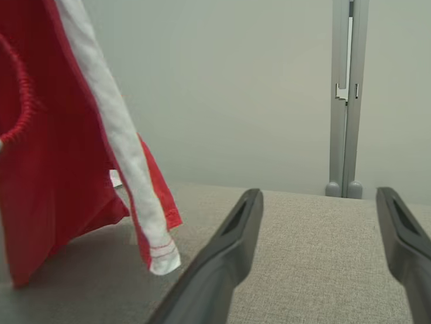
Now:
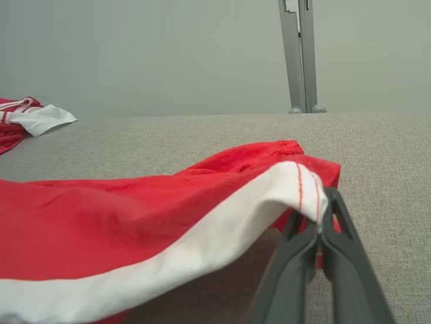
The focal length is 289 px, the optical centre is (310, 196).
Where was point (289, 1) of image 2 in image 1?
[341, 90]
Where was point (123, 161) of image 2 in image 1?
[186, 239]
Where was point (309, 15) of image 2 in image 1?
[357, 103]
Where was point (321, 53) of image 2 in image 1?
[364, 136]
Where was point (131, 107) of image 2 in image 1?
[177, 165]
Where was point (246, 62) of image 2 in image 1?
[292, 137]
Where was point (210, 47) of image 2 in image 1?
[262, 121]
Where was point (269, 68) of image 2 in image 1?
[313, 145]
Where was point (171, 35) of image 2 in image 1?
[227, 108]
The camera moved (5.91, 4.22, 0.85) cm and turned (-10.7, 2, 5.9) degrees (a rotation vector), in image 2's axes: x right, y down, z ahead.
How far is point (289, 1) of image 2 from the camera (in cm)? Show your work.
Same point in image 1: (341, 90)
Lens distortion: small
Without the rotation = (341, 90) rotated by (10.7, -2, -5.9) degrees = (318, 21)
Shift in x = 318 - 289 = 29 px
Pixels from centre = 318 - 310 = 8 px
Depth = (focal length * move right - pixels from centre * move ahead) / shift = (289 * 5.91 - 8 * 0.85) / 29 = (1707.99 - 6.8) / 29 = 1701.19 / 29 = 58.7 cm
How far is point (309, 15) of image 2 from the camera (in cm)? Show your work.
Same point in image 1: (357, 103)
Lens distortion: small
Without the rotation = (357, 103) rotated by (10.7, -2, -5.9) degrees = (337, 35)
Shift in x = 337 - 309 = 28 px
Pixels from centre = 337 - 310 = 27 px
Depth = (focal length * move right - pixels from centre * move ahead) / shift = (289 * 5.91 - 27 * 0.85) / 28 = (1707.99 - 22.95) / 28 = 1685.04 / 28 = 60.2 cm
